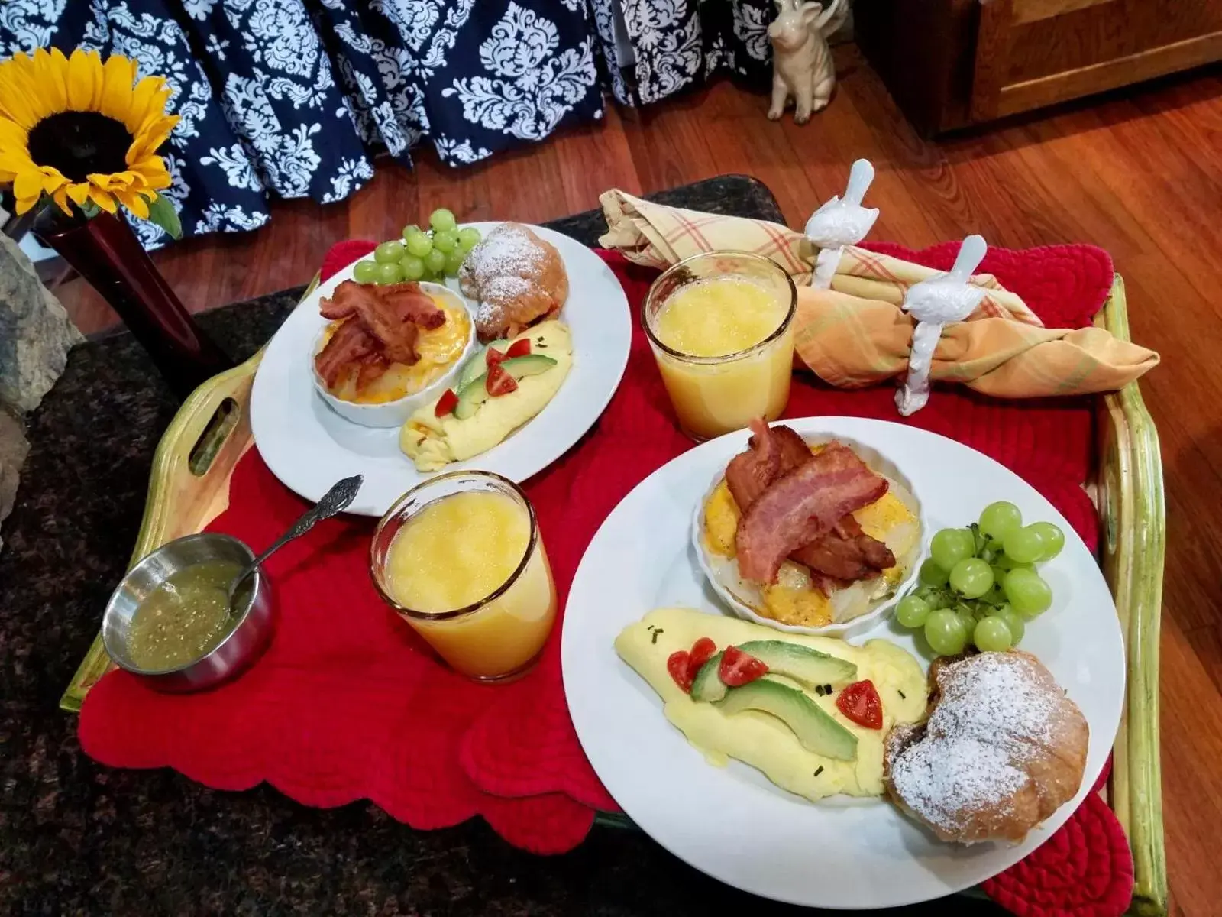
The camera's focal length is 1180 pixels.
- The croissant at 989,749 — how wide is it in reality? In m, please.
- 0.083 m
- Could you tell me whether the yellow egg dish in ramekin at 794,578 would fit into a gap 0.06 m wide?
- no
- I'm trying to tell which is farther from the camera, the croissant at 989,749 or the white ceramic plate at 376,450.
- the white ceramic plate
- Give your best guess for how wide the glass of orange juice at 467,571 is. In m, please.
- 0.080 m
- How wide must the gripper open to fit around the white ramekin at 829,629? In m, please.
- 0.112 m
